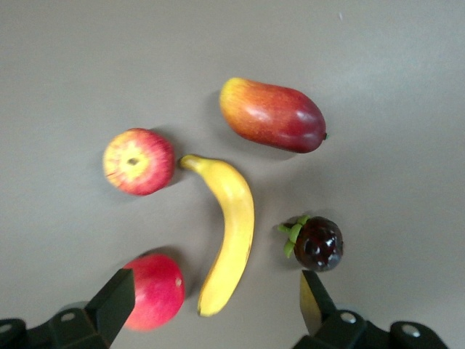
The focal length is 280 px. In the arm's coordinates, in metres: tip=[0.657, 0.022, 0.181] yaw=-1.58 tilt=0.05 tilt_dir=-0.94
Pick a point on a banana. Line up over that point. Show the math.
Banana: pixel (229, 235)
Where the gripper would land: (221, 219)
Offset right in the image ≈ 0.009 m
Offset up in the image ≈ -0.013 m
Image right, in the arm's axes = (cos(yaw), sin(yaw)) = (cos(-1.58), sin(-1.58)) = (-0.009, -1.000)
Image up, in the arm's axes = (-sin(yaw), cos(yaw)) = (1.000, -0.009)
Move = offset right × image right + offset up × image up = 0.009 × (-0.009, -1.000) + (-0.013) × (1.000, -0.009) = (-0.013, -0.009) m
New position = tip + move = (0.657, 0.022) + (-0.013, -0.009) = (0.644, 0.013) m
Distance to move = √((-0.013)² + (-0.009)²) = 0.016 m
Lined up before moving (within 0.02 m)? 0.016 < 0.02, so yes
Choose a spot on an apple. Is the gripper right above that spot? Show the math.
Apple: pixel (139, 161)
Where the gripper would land: (221, 219)
Offset right in the image ≈ -0.079 m
Offset up in the image ≈ 0.072 m
Image right, in the arm's axes = (cos(yaw), sin(yaw)) = (cos(-1.58), sin(-1.58)) = (-0.009, -1.000)
Image up, in the arm's axes = (-sin(yaw), cos(yaw)) = (1.000, -0.009)
Move = offset right × image right + offset up × image up = -0.079 × (-0.009, -1.000) + 0.072 × (1.000, -0.009) = (0.073, 0.078) m
New position = tip + move = (0.657, 0.022) + (0.073, 0.078) = (0.730, 0.100) m
Distance to move = √(0.073² + 0.078²) = 0.107 m
Lined up (within 0.02 m)? 0.107 ≥ 0.02, so no
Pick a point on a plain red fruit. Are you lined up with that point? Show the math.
Plain red fruit: pixel (154, 291)
Where the gripper would land: (221, 219)
Offset right in the image ≈ -0.069 m
Offset up in the image ≈ -0.061 m
Image right, in the arm's axes = (cos(yaw), sin(yaw)) = (cos(-1.58), sin(-1.58)) = (-0.009, -1.000)
Image up, in the arm's axes = (-sin(yaw), cos(yaw)) = (1.000, -0.009)
Move = offset right × image right + offset up × image up = -0.069 × (-0.009, -1.000) + (-0.061) × (1.000, -0.009) = (-0.060, 0.070) m
New position = tip + move = (0.657, 0.022) + (-0.060, 0.070) = (0.597, 0.092) m
Distance to move = √((-0.060)² + 0.070²) = 0.092 m
Lined up (within 0.02 m)? 0.092 ≥ 0.02, so no
